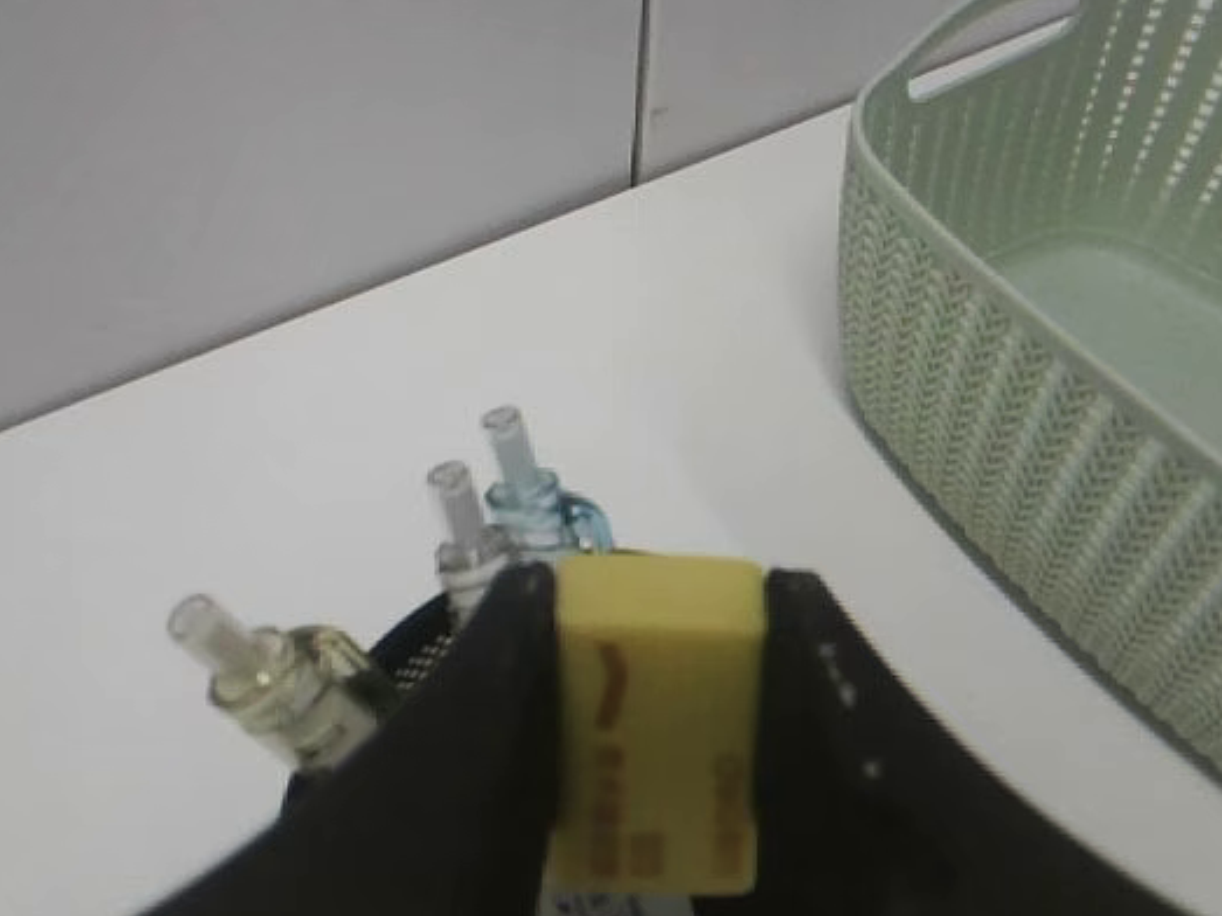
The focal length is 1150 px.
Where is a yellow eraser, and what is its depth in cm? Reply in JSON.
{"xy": [660, 632], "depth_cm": 10.2}
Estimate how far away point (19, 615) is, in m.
0.27
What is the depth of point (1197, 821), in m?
0.25
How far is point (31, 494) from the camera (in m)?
0.29
